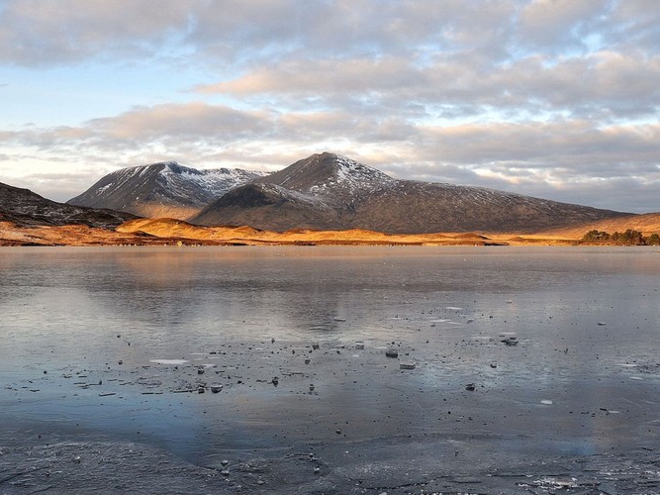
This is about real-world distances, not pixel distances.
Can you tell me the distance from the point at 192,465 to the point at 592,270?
5679 centimetres

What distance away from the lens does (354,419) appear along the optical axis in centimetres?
1186

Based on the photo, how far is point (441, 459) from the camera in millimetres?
9900

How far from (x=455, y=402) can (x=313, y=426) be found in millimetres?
3229

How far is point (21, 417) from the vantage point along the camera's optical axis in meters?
12.1

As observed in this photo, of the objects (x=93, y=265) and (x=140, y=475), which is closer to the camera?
(x=140, y=475)

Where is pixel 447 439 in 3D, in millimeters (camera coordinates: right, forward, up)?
(1988, 10817, -3233)

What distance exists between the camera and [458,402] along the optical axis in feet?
42.6

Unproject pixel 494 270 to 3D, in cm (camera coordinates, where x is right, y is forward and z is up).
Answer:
(1527, 5948, -217)

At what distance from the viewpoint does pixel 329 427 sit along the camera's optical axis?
11401mm

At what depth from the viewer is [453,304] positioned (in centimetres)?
3031

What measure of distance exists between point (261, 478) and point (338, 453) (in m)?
1.46

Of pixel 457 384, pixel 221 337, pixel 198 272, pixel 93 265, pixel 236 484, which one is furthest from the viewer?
pixel 93 265

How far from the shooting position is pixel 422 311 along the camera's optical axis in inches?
1087

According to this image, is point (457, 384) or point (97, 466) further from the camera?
point (457, 384)

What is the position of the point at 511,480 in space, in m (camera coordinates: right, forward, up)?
(2.58, 9.12, -3.32)

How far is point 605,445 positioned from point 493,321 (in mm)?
14140

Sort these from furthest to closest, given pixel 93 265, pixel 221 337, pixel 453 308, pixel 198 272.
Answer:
pixel 93 265 > pixel 198 272 > pixel 453 308 > pixel 221 337

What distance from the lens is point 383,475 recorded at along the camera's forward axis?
9.35 metres

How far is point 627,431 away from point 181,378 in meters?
9.50

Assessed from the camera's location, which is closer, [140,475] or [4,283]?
[140,475]

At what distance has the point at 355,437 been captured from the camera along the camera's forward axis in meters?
10.9

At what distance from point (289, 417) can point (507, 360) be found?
7.37 meters
